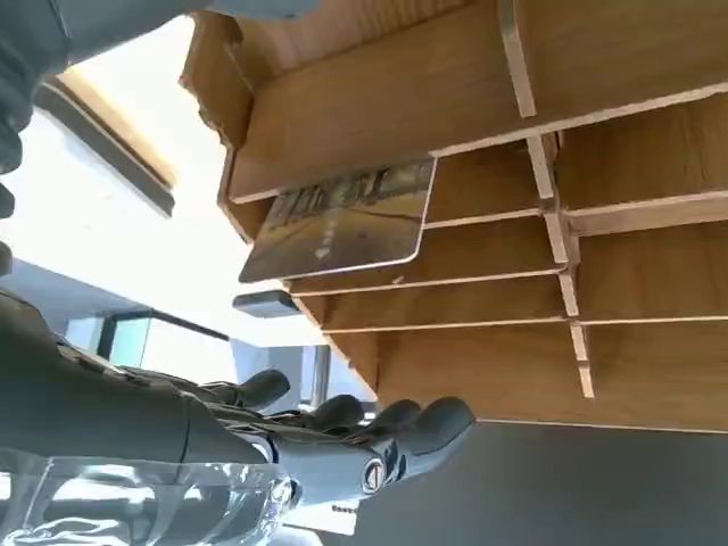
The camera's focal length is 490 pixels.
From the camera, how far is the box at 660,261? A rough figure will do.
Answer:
17 centimetres
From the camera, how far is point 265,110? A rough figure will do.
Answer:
18 centimetres
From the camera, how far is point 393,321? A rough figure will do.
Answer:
20 centimetres
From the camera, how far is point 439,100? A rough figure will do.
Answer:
14 centimetres
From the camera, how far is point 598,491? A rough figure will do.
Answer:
27 centimetres
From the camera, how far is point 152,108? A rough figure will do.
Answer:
25 centimetres
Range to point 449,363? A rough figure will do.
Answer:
24 centimetres
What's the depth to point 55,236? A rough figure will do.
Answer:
40 centimetres
